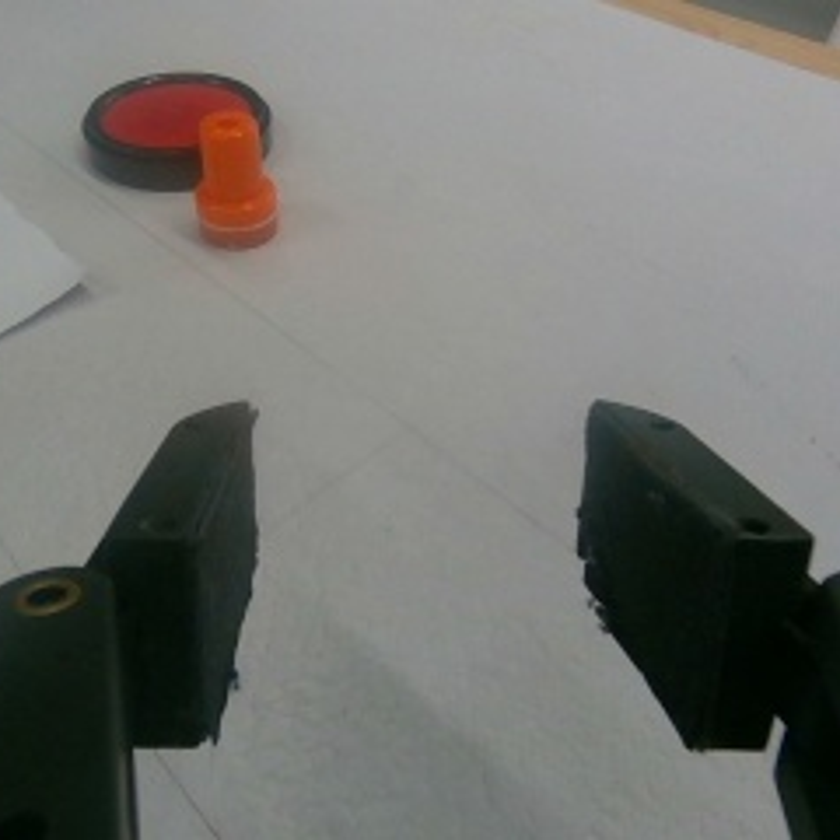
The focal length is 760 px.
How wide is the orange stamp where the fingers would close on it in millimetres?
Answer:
22 millimeters
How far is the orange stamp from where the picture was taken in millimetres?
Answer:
234 millimeters
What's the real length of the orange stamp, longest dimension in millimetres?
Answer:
41 millimeters
